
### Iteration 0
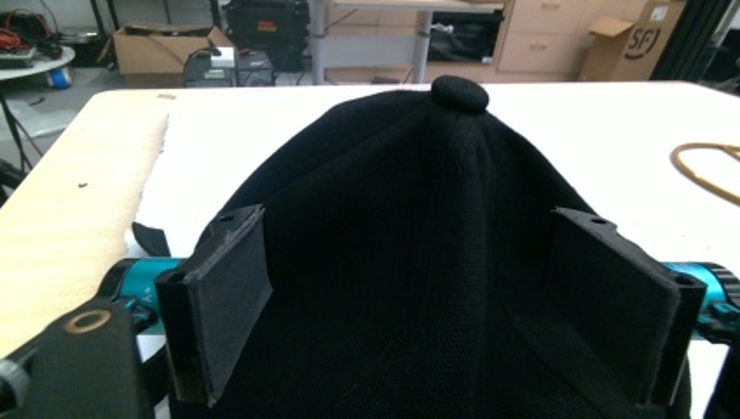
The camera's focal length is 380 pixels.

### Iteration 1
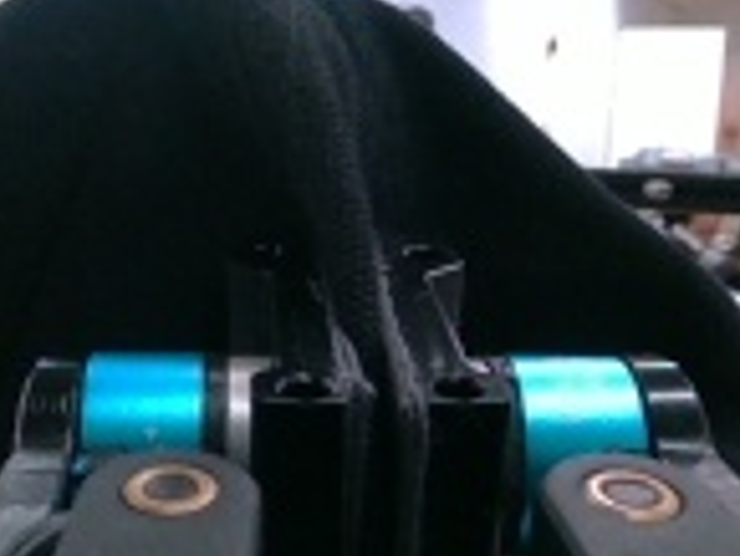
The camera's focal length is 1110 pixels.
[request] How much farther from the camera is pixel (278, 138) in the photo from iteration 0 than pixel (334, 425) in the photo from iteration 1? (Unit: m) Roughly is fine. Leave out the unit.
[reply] 0.25
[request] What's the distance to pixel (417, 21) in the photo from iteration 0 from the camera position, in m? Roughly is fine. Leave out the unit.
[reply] 2.04

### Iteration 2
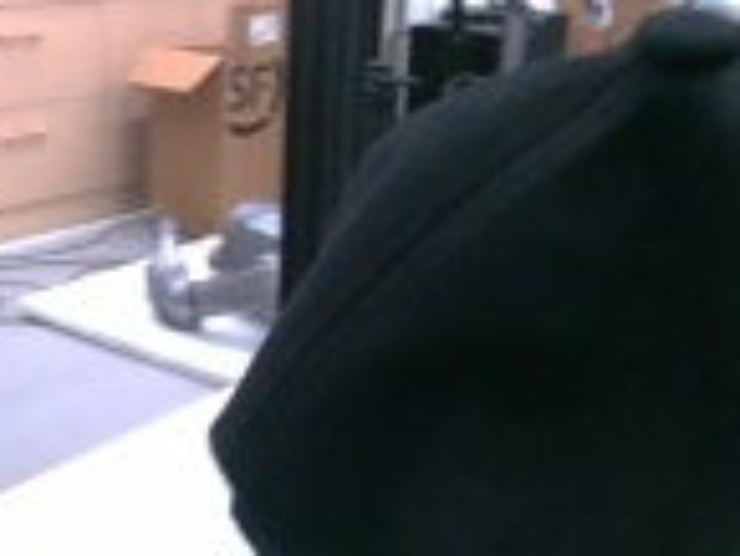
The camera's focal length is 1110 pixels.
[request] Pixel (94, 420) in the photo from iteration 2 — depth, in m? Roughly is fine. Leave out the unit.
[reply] 2.07
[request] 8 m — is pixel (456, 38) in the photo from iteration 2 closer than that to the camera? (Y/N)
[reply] Y

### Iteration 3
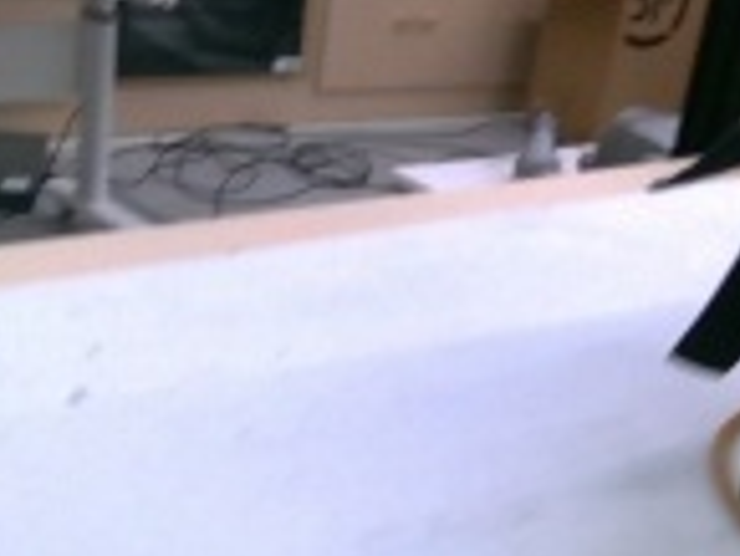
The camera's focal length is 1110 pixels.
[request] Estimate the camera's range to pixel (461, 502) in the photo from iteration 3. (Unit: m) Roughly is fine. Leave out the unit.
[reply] 0.34
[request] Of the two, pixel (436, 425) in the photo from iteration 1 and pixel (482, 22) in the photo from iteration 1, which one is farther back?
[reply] pixel (482, 22) in the photo from iteration 1
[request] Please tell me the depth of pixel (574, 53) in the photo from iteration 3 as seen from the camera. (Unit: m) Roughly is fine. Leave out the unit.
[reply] 3.24
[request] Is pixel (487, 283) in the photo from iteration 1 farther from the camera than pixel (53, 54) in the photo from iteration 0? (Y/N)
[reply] N
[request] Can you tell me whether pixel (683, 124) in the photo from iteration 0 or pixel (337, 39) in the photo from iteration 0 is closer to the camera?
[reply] pixel (683, 124) in the photo from iteration 0
